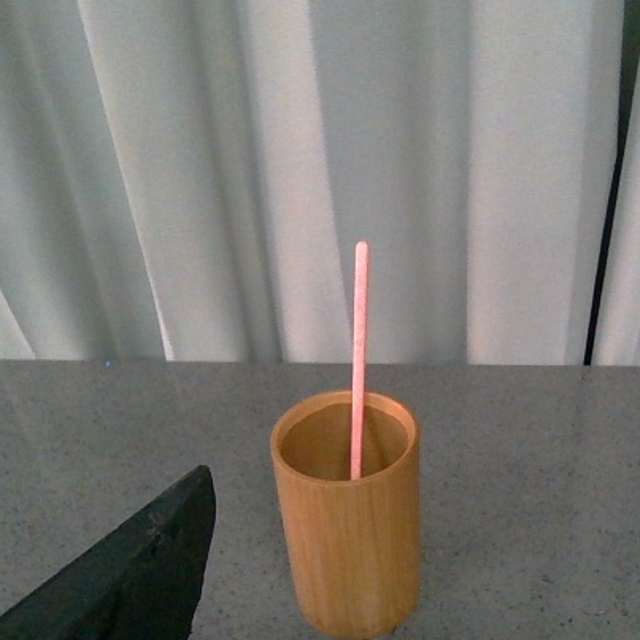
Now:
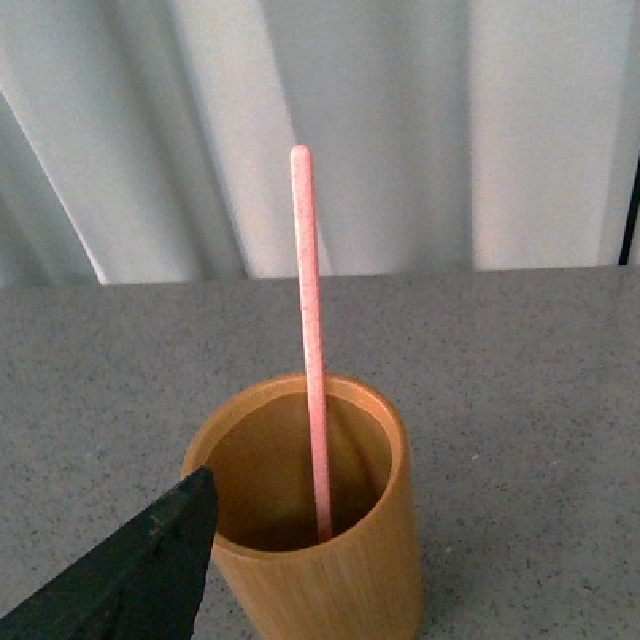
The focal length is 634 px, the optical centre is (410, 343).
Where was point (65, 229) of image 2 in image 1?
[144, 316]
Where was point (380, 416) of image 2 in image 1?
[401, 417]
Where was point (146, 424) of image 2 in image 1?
[205, 460]
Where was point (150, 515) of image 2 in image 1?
on the gripper
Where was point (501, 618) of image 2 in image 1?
[479, 598]
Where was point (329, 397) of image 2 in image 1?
[366, 403]
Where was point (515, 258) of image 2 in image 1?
[500, 355]
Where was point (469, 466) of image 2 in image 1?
[458, 497]
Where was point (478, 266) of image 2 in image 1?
[471, 360]
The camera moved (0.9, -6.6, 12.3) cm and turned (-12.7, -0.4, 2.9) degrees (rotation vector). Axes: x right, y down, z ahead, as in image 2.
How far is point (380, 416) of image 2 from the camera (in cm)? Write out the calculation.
Match in image 1: (401, 417)
Lens distortion: small
Corrected for the turn = (401, 417) rotated by (12.7, 0.4, -2.9) degrees = (406, 276)
Disparity in y = 276 - 416 = -140 px
Pixels from centre = 276 - 343 = -67 px
Depth = (focal length * move down - pixels from centre * move ahead) / disparity = (634 * (-6.6) - (-67) * 12.3) / (-140) = (-4184.4 - (-824.1)) / (-140) = -3360.3 / (-140) = 24.0 cm
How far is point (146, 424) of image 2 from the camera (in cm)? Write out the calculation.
Match in image 1: (205, 460)
Lens distortion: small
Corrected for the turn = (205, 460) rotated by (12.7, 0.4, -2.9) degrees = (216, 328)
Disparity in y = 328 - 424 = -96 px
Pixels from centre = 328 - 343 = -15 px
Depth = (focal length * move down - pixels from centre * move ahead) / disparity = (634 * (-6.6) - (-15) * 12.3) / (-96) = (-4184.4 - (-184.5)) / (-96) = -3999.9 / (-96) = 41.7 cm
